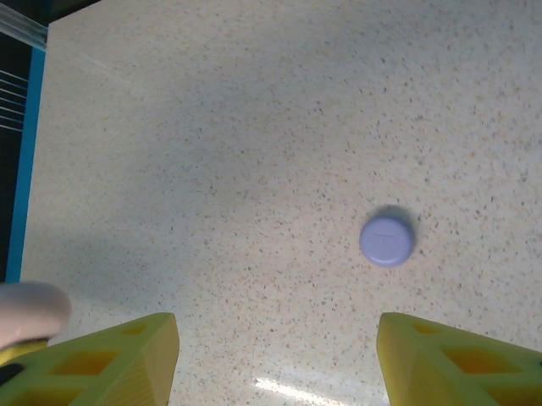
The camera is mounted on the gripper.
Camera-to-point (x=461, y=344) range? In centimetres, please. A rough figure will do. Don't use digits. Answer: Seven centimetres
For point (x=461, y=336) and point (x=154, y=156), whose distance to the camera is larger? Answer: Point (x=154, y=156)
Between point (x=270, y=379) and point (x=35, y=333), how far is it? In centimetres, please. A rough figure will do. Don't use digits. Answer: Twenty-eight centimetres
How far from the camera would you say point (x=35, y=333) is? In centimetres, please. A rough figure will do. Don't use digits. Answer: Fifteen centimetres
